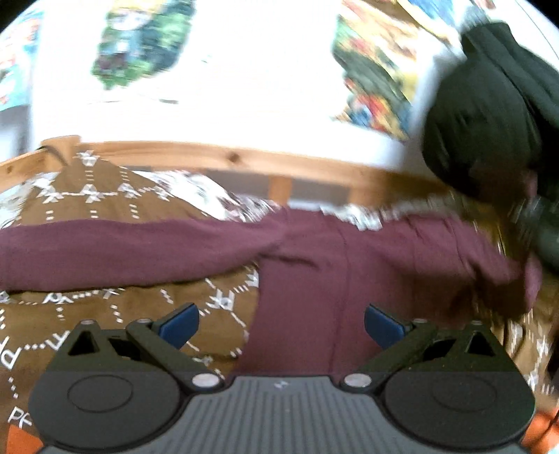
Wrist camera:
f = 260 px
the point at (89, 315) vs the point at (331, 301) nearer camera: the point at (89, 315)
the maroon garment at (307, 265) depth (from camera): 0.419 m
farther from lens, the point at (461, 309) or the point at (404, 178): the point at (404, 178)
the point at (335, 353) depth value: 0.302 m
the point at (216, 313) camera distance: 0.334 m
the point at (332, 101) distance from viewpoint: 0.573 m
